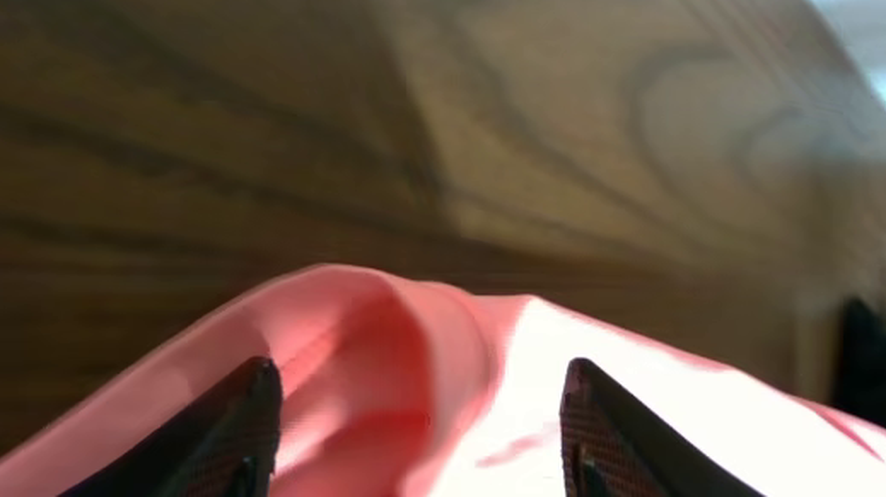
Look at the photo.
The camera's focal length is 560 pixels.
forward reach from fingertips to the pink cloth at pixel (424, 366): 0.8 centimetres
